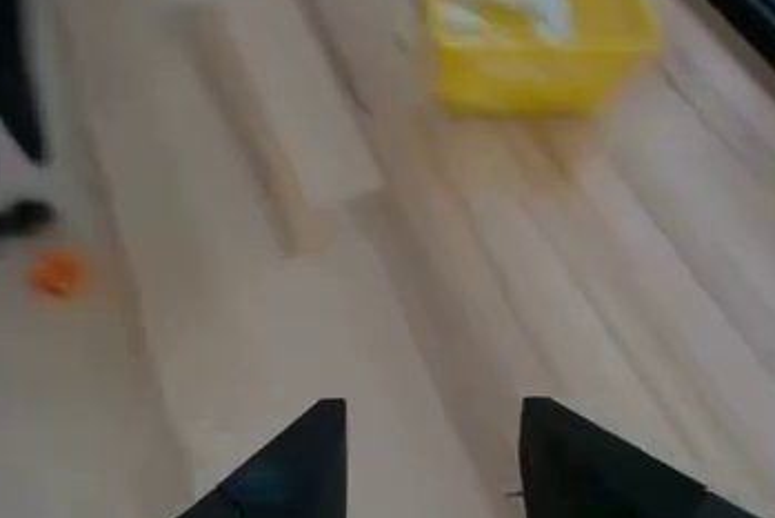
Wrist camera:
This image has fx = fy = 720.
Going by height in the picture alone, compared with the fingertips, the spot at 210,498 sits lower.
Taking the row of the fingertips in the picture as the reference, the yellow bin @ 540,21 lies above it.
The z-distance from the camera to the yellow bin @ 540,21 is 42.6 cm.
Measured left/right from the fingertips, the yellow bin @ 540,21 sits 9.4 cm to the right.
